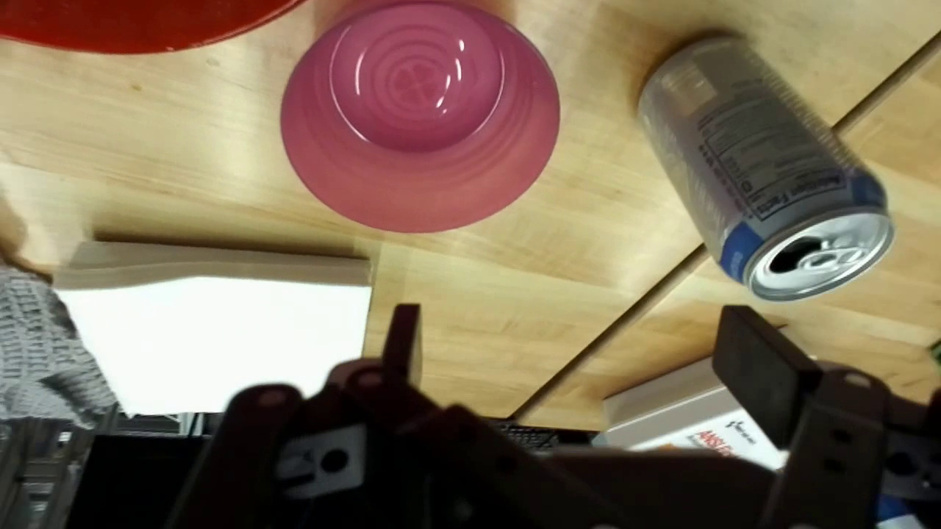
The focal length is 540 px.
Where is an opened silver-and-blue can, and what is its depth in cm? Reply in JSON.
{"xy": [750, 148], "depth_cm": 21.5}
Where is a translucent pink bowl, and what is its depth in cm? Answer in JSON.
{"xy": [419, 186], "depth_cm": 28.6}
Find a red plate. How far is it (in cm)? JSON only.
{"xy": [140, 23], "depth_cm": 19.9}
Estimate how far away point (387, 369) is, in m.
0.12
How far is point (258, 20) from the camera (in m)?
0.20
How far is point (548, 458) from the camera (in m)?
0.09
